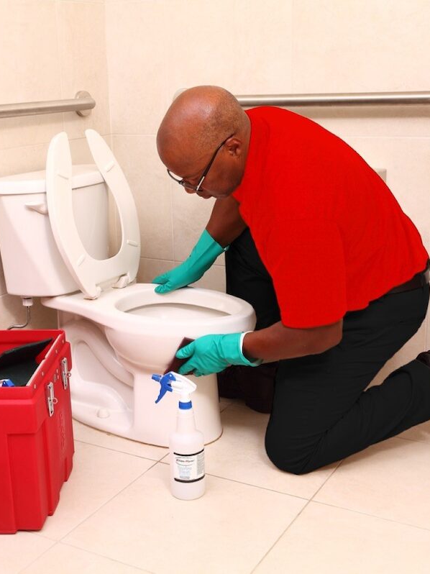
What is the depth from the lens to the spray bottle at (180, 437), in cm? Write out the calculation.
Edge pixels: (172, 371), (193, 500)
Real size across the view ~ 27.5 cm
Size in the image = sqrt((193 - 172)**2 + (500 - 371)**2) = 131 px
Focal length ~ 750 px
Distance from the camera = focal length * real size / size in the image = 750 * 27.5 / 131 = 157.4 cm
